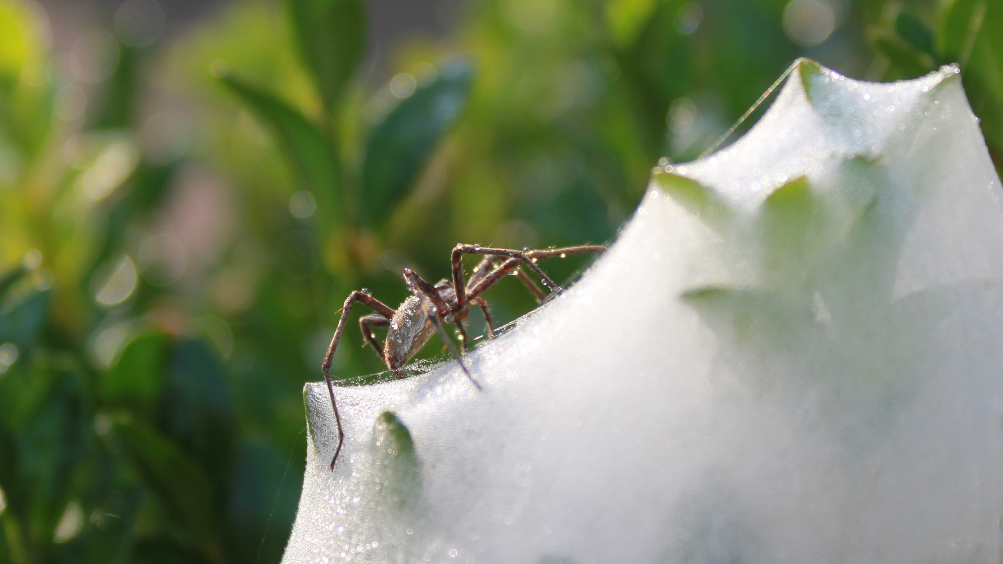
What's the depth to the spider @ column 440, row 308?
134mm.
